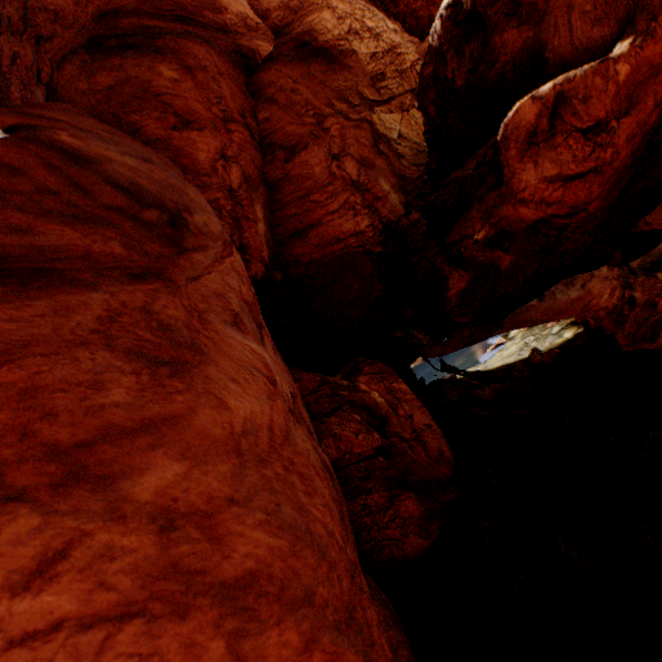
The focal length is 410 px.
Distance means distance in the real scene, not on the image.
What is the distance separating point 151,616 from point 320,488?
368 centimetres

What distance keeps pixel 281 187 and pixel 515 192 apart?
967 centimetres

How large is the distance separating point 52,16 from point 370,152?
13678 millimetres

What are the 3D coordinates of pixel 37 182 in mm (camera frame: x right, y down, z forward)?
(-6080, -3088, 8736)

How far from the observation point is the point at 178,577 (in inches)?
229

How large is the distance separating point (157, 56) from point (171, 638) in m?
17.8

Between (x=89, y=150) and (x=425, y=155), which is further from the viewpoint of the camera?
(x=425, y=155)

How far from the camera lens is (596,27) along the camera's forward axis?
35.3 ft

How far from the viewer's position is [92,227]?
9.02 metres

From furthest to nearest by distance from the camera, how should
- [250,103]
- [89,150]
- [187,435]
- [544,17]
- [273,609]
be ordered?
[250,103]
[544,17]
[89,150]
[187,435]
[273,609]

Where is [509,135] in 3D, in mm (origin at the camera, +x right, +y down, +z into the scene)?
(4963, -5406, 11453)

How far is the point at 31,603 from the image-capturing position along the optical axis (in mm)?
5172

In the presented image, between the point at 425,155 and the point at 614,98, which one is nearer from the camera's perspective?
the point at 614,98

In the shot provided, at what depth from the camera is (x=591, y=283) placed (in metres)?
16.1

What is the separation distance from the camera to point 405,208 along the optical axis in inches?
758

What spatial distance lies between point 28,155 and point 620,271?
784 inches

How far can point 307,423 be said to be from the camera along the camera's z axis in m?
12.0

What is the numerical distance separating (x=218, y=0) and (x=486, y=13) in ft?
38.6

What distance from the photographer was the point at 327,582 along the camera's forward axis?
22.6ft

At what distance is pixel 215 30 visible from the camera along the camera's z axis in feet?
59.3

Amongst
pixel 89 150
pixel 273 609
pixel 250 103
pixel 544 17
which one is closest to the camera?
pixel 273 609

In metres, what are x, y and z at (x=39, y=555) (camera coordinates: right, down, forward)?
(-3.76, 2.91, 5.33)

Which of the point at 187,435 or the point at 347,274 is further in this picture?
the point at 347,274
